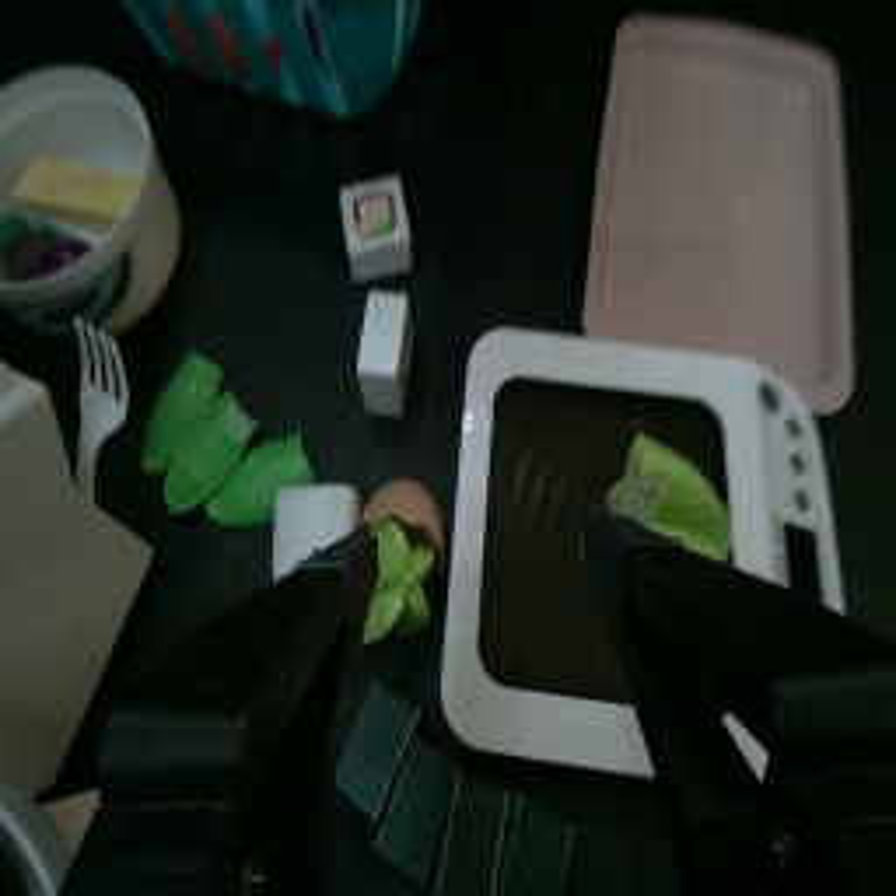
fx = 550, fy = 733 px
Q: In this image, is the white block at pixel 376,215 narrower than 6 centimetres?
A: yes
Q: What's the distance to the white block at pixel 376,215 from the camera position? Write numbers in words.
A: thirty-one centimetres
